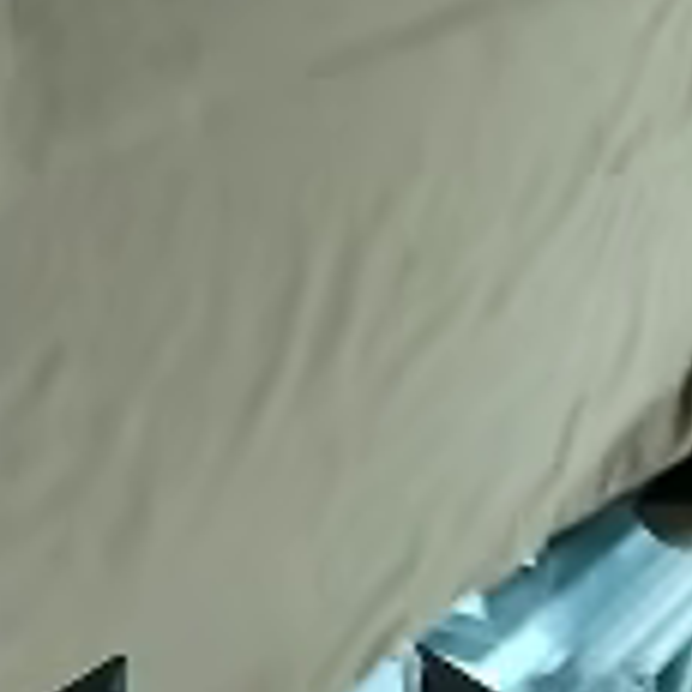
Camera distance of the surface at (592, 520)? Around 64.6 centimeters
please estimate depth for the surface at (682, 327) Around 63.5 centimeters
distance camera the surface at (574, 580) Around 64.8 centimeters
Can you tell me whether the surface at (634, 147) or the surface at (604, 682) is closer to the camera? The surface at (634, 147)
